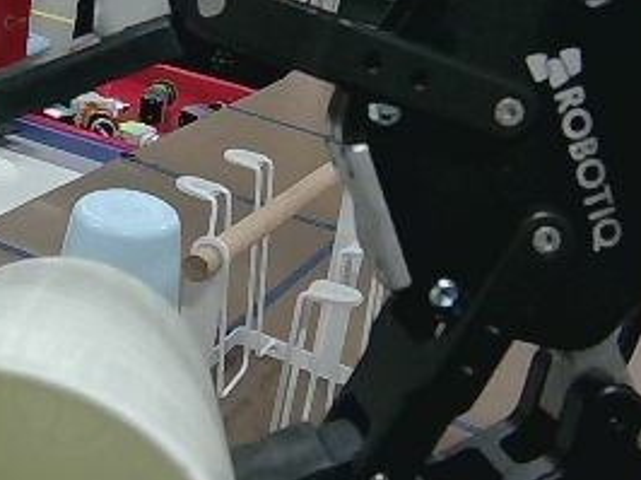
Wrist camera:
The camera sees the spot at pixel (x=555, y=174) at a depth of 0.215 metres.
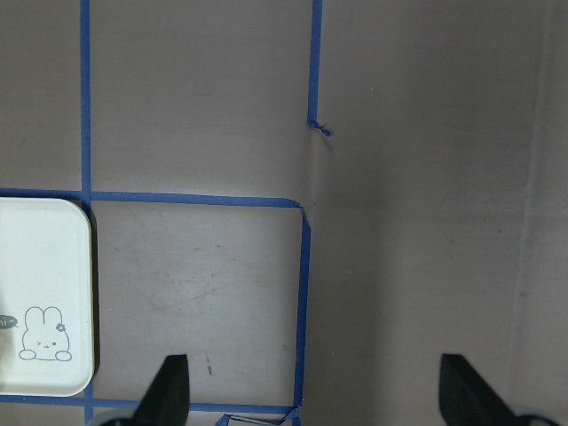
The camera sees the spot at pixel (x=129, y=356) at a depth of 0.466 metres.
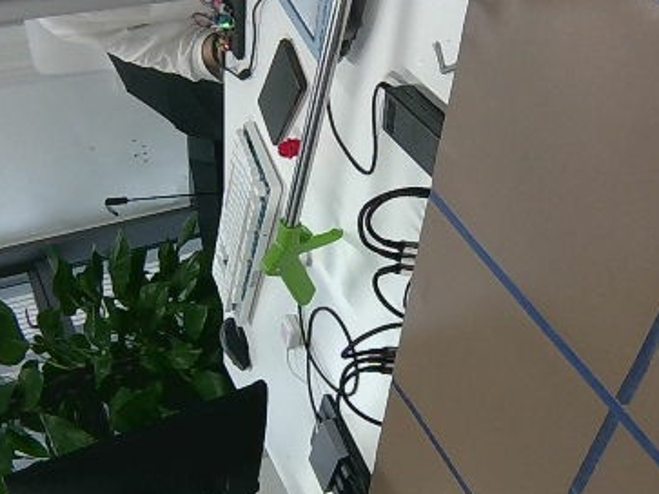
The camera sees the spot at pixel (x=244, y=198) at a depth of 1.273 metres.
